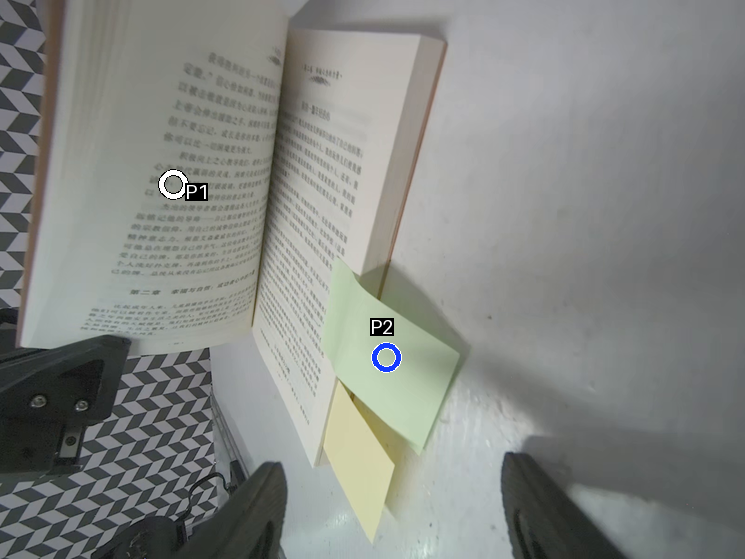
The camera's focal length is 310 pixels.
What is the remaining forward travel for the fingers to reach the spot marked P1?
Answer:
Approx. 0.095m.
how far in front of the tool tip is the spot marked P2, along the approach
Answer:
Approx. 0.045m.
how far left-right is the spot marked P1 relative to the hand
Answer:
Left: 0.095m.
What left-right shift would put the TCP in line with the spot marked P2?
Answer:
Right: 0.009m.
